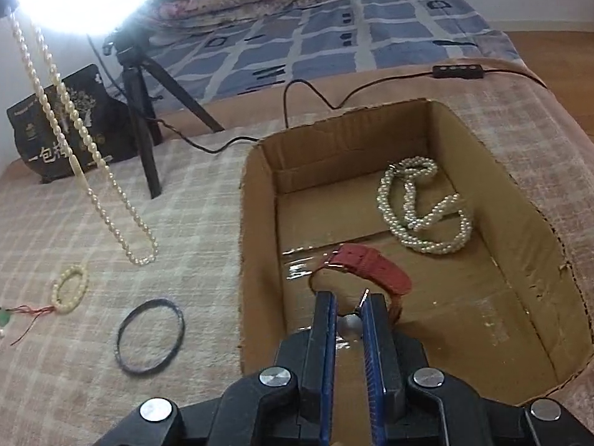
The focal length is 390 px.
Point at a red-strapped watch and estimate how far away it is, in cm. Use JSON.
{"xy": [355, 258], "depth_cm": 21.1}
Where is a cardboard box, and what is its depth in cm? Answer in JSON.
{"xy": [496, 312], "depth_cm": 22.3}
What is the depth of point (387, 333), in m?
0.10
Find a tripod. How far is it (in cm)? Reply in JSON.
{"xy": [129, 44], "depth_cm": 37.0}
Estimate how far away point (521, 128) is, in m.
0.37
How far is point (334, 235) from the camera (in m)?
0.30
